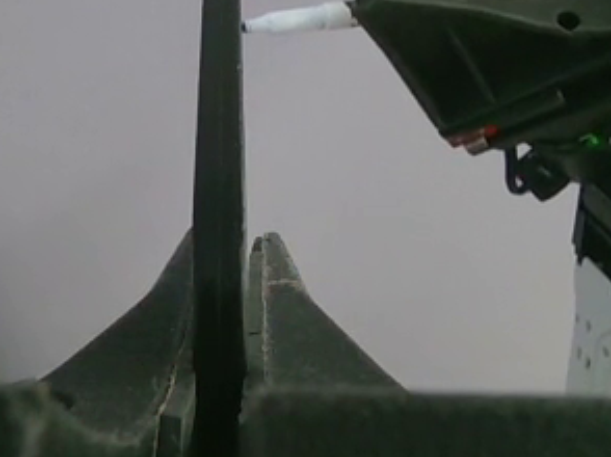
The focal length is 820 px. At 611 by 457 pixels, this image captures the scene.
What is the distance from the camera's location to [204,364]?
0.289 feet

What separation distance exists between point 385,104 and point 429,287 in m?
0.18

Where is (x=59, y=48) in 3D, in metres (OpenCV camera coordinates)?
(-0.219, -0.159, 0.700)

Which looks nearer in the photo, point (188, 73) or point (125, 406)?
point (125, 406)

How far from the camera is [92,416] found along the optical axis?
70 mm

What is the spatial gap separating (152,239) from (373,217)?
20.5 centimetres

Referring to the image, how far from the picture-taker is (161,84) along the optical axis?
71.6 centimetres

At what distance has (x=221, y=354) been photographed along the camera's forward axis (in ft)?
0.30

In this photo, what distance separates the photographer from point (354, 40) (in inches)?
28.12

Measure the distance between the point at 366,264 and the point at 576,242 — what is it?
12.65 inches

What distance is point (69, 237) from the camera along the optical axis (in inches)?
29.34

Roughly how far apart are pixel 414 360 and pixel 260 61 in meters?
0.32

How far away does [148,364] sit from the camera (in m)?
0.09

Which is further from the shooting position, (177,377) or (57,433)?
(177,377)

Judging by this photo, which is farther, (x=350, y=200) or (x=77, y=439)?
(x=350, y=200)

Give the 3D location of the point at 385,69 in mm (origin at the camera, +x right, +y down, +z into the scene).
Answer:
(71, -143, 724)

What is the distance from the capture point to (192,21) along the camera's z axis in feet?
2.31
